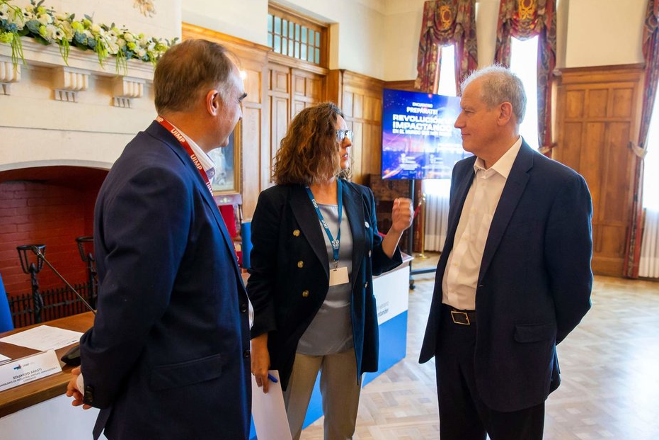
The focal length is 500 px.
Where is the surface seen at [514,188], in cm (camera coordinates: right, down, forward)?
(57, -10, 154)

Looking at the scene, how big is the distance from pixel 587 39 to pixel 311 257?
267 inches

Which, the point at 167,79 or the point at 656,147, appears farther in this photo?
the point at 656,147

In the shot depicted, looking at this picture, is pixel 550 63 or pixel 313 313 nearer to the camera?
pixel 313 313

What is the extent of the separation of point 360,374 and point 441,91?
23.4 feet

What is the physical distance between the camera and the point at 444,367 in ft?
5.78

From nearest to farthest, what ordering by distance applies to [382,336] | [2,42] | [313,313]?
1. [313,313]
2. [2,42]
3. [382,336]

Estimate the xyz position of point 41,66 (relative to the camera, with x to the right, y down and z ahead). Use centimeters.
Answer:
(-180, -95, 319)

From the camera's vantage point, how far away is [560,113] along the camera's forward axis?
7.16 meters

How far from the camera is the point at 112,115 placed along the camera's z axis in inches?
145

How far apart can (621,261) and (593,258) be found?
0.35 metres

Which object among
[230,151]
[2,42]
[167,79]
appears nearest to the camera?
[167,79]

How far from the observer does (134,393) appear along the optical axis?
1060 mm

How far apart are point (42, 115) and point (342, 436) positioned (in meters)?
2.76

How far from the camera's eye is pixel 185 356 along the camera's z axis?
3.49 ft

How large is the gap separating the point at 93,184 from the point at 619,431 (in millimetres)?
4190

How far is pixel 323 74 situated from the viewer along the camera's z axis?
7724 mm

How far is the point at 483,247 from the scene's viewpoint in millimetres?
1616

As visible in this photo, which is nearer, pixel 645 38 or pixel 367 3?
pixel 645 38

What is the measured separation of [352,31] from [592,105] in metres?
3.68

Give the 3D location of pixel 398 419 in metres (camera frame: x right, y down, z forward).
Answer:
(0.40, 1.17, 2.91)

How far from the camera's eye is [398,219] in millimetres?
1717

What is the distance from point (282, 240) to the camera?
1700 millimetres
